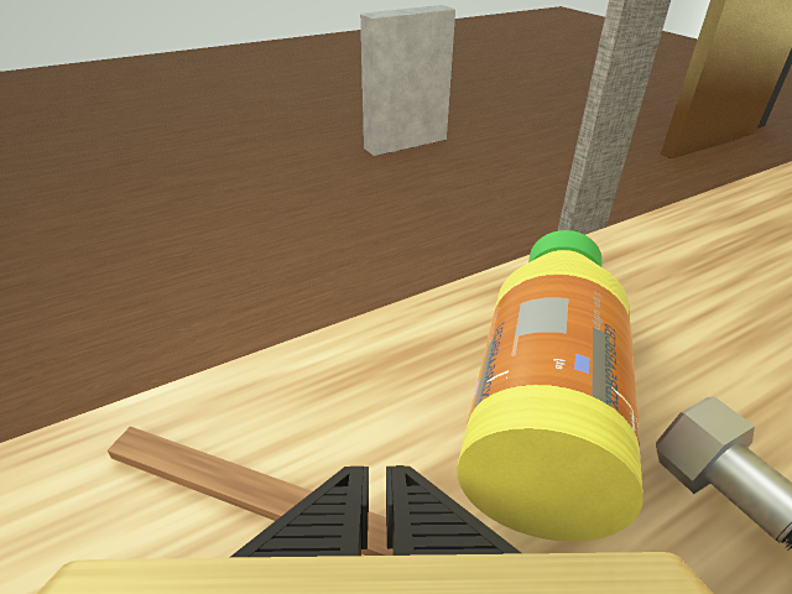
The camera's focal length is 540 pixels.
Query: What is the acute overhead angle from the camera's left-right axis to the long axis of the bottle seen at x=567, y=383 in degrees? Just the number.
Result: 74
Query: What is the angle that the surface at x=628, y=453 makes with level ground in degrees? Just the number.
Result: 46
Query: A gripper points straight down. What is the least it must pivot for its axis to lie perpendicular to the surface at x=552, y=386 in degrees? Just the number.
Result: 8
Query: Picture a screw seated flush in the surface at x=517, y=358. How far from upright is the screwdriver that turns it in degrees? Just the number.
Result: 34
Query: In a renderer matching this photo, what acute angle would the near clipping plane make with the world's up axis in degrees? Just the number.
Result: 38
